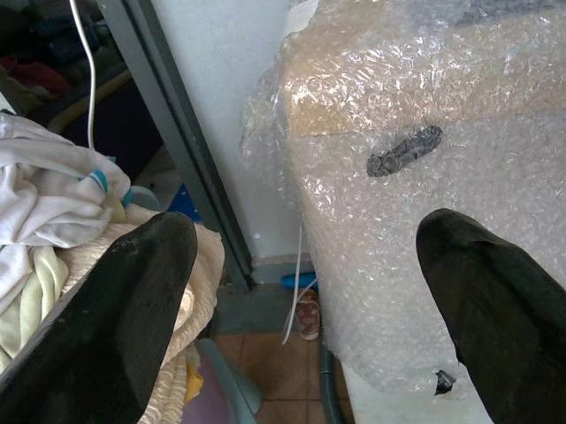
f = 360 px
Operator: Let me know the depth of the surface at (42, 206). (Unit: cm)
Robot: Somewhere near 28 cm.
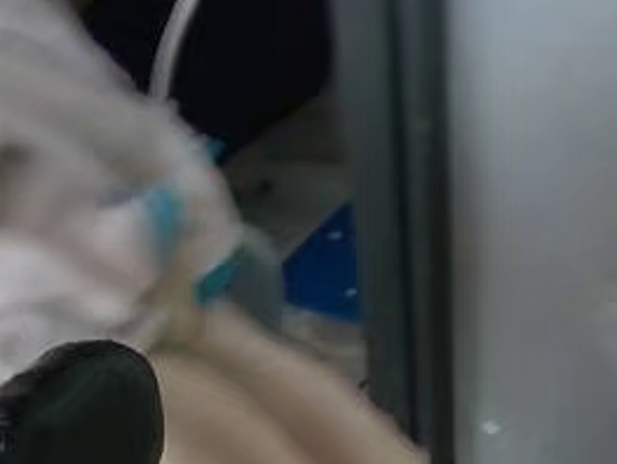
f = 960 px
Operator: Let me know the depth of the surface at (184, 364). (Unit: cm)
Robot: Somewhere near 29 cm.
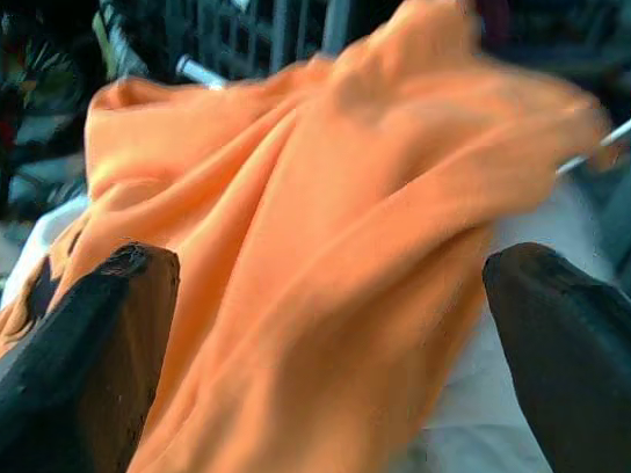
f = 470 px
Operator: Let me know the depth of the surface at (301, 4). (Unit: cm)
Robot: Somewhere near 103 cm.
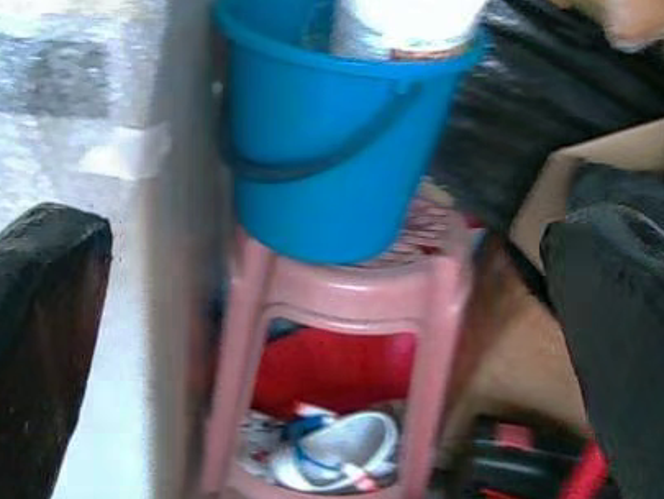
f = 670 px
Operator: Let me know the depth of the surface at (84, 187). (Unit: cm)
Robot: Somewhere near 41 cm.
